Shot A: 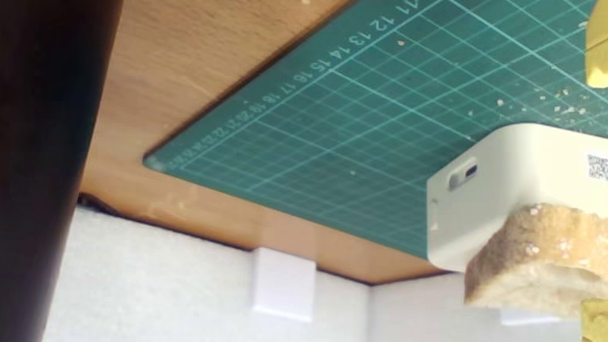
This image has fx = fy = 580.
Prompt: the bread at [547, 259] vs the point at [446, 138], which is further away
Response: the point at [446, 138]

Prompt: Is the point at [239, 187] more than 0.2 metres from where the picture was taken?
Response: yes

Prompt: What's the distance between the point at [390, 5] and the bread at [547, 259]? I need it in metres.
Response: 0.144 metres

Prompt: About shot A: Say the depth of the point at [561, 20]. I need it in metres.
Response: 0.264 metres

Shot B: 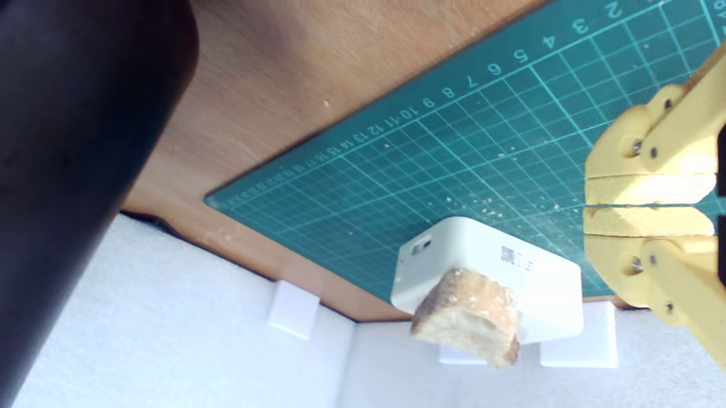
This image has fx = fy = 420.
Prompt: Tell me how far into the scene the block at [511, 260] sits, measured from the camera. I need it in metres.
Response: 0.353 metres

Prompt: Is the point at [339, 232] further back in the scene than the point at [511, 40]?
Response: yes

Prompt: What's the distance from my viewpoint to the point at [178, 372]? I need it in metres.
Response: 0.516 metres

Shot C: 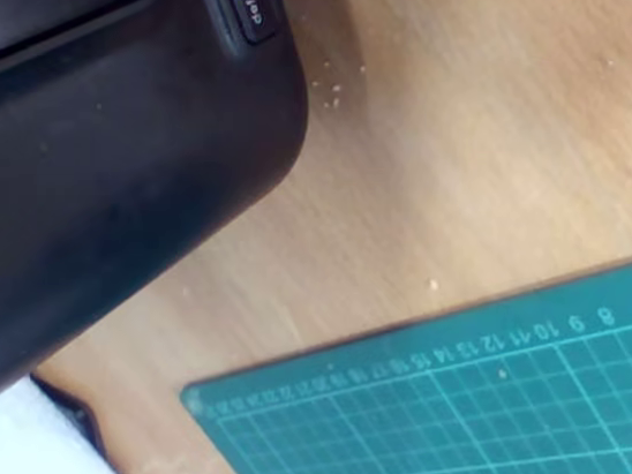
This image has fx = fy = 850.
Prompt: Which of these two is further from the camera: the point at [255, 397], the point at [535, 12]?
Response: the point at [255, 397]

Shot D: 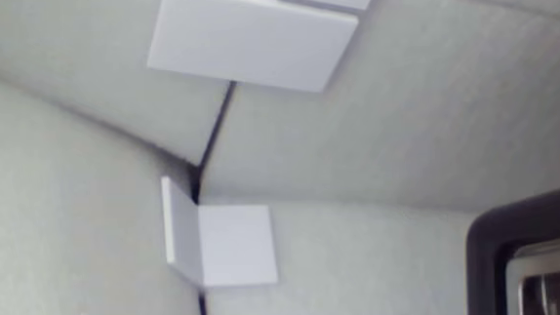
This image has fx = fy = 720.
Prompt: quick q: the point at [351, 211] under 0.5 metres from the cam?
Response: no

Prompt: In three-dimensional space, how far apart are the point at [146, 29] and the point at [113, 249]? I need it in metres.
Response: 0.146 metres

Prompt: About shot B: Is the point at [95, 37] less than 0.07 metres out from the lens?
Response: no

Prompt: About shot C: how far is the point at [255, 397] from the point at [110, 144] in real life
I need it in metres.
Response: 0.280 metres

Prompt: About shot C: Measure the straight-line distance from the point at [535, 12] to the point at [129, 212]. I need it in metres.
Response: 0.148 metres

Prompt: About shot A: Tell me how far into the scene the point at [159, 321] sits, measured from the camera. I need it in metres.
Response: 0.553 metres

